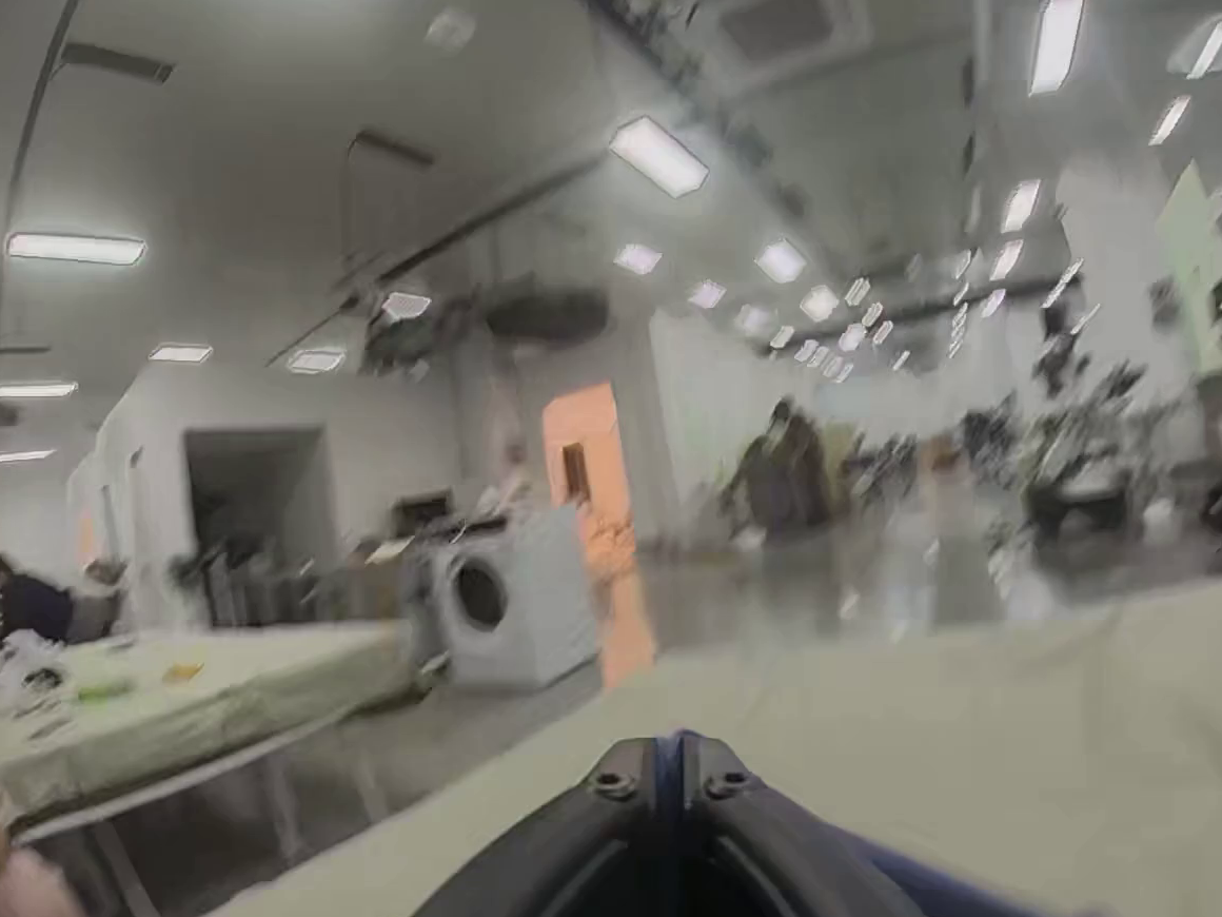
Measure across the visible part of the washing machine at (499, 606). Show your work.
Physical span: about 77.9 cm
Endpoints: (440, 619), (589, 588)
Apparent span = sqrt((589 - 440)^2 + (619 - 588)^2) = 152 px
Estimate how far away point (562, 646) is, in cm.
285.0
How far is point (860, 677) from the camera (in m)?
0.88
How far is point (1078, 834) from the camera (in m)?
0.35
